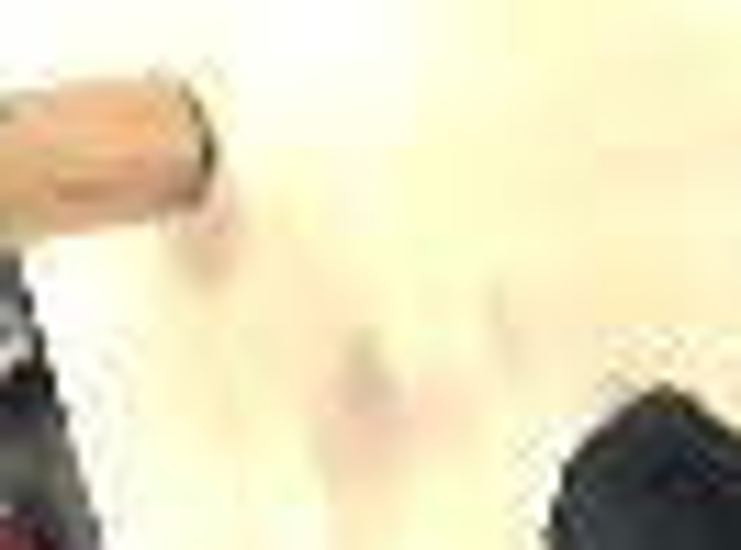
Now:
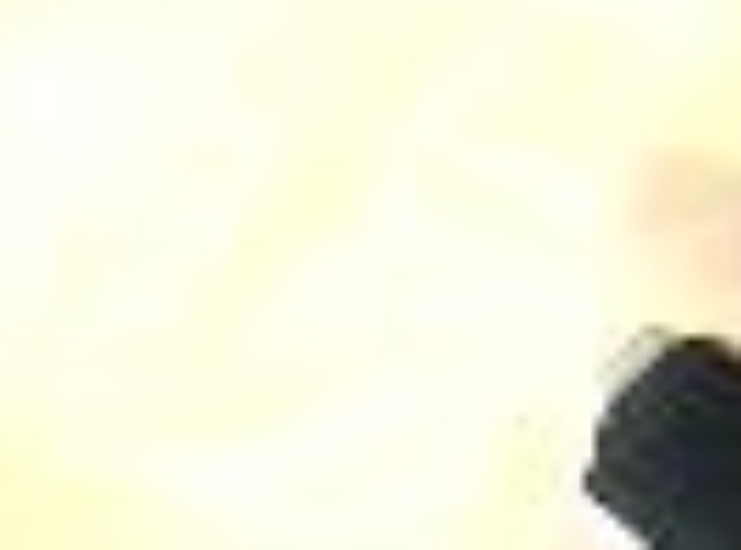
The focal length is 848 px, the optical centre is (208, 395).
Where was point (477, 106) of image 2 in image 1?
out of view
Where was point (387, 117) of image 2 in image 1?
out of view
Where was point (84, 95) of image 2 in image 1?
out of view
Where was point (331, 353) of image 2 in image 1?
out of view
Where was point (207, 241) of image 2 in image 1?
out of view
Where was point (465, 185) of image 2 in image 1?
out of view
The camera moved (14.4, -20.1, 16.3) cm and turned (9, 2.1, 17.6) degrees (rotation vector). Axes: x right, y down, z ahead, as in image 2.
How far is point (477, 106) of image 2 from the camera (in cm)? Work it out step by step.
In image 1: out of view, so can't triangulate
Depth by eye ≈ 8.4 cm
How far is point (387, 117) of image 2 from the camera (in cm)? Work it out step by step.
In image 1: out of view, so can't triangulate
Depth by eye ≈ 9.2 cm
